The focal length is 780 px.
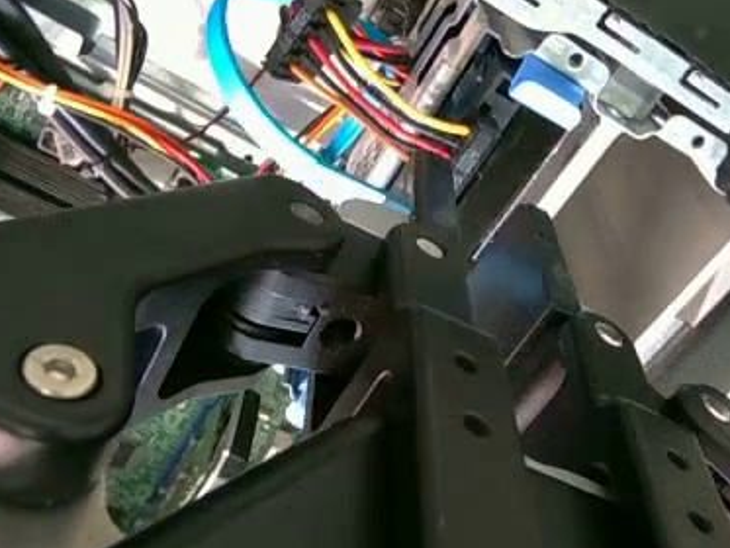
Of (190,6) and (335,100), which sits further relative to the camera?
(190,6)

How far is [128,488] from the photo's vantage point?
45.1 cm

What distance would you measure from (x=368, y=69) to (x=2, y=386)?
0.128m

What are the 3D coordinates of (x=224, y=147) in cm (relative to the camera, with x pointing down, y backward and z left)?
(-5.7, -35.2, 6.3)

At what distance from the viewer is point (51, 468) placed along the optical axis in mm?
67

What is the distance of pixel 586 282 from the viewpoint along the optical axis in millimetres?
289

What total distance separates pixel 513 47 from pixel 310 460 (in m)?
0.121

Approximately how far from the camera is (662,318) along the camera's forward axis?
0.192 metres

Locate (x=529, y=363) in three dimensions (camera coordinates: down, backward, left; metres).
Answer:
(0.015, -0.126, -0.027)

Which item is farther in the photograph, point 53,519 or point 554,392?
point 554,392

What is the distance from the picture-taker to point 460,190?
0.629ft

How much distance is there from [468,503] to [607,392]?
44mm

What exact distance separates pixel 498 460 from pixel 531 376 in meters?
0.049

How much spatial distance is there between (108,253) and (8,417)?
0.084 feet

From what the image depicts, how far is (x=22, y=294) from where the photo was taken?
7.6 cm

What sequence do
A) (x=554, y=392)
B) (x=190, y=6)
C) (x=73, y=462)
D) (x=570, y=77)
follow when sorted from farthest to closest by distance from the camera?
(x=190, y=6) > (x=570, y=77) > (x=554, y=392) > (x=73, y=462)

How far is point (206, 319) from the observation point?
0.343ft

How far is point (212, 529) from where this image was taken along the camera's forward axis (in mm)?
67

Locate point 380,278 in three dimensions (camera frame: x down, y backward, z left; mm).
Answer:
(1, -112, -2)

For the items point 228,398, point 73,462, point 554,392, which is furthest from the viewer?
point 228,398

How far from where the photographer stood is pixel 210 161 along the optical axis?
1.161ft
